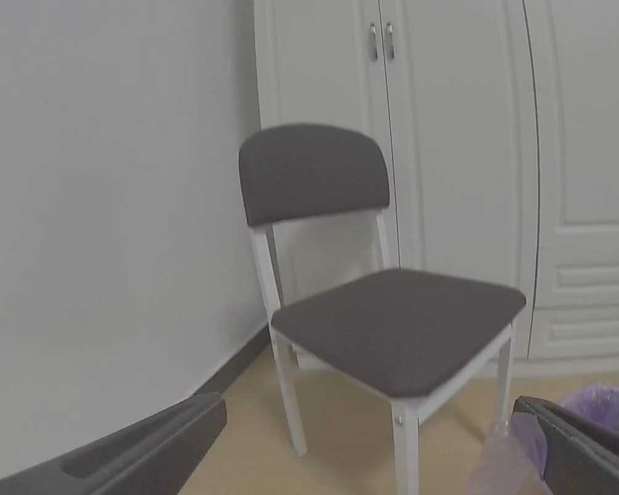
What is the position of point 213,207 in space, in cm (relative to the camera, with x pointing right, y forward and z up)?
(-33.0, 109.4, 13.5)

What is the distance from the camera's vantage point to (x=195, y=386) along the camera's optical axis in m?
0.971

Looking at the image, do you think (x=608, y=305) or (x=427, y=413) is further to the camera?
(x=608, y=305)

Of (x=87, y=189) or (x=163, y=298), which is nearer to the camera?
(x=87, y=189)

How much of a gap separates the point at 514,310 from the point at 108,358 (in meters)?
0.903

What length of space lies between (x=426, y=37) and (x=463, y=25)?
10.9 cm

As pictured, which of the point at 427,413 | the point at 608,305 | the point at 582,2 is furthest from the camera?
the point at 608,305

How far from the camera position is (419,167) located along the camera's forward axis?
818mm

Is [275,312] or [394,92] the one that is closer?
[275,312]

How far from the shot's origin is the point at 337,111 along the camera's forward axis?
0.865m

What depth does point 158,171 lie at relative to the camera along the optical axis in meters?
0.884

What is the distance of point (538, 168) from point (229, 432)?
114.8 cm

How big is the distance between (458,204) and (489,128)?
0.732 ft

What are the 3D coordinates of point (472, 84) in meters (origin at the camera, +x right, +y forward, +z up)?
(0.414, 0.709, 0.433)

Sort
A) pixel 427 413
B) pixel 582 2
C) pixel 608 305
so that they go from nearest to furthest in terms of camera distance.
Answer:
pixel 427 413, pixel 582 2, pixel 608 305

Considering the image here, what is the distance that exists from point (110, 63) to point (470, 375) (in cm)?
105.7

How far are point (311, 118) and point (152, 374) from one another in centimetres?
85.3

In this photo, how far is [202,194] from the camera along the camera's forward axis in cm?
104.7

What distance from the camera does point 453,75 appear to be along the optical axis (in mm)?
722

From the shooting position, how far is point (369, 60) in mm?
795

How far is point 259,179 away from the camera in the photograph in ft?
1.991

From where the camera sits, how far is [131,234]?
0.802 meters

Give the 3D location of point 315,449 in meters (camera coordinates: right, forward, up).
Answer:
(0.000, 0.769, -0.534)
